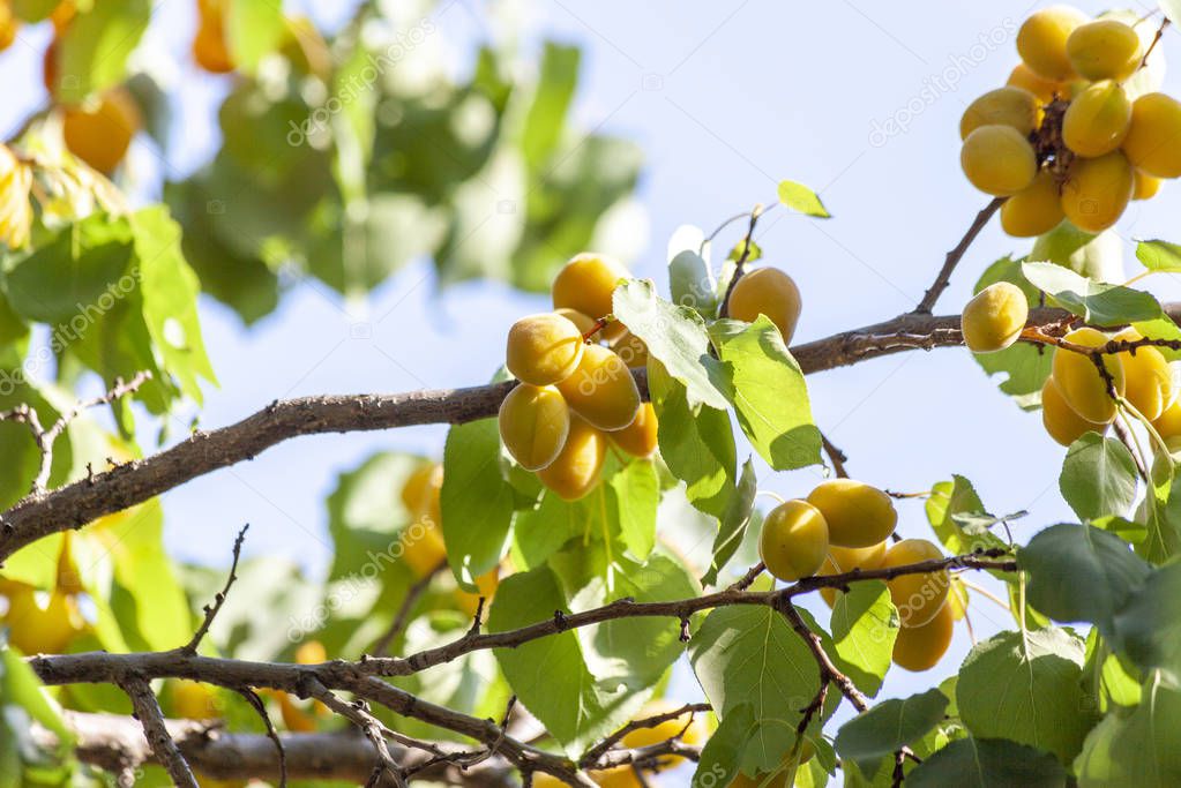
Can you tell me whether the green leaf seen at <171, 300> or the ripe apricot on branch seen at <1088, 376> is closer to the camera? The ripe apricot on branch is closer to the camera.
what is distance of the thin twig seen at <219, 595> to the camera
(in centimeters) Estimated at 73.6 cm.
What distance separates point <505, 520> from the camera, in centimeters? I'd say 85.0 cm.
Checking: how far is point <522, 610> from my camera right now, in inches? Somewhere near 32.4 in.
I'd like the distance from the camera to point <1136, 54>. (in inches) Close to 32.8 in.
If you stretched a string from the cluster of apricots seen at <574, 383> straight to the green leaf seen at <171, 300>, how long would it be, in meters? I'd say 0.254 m.
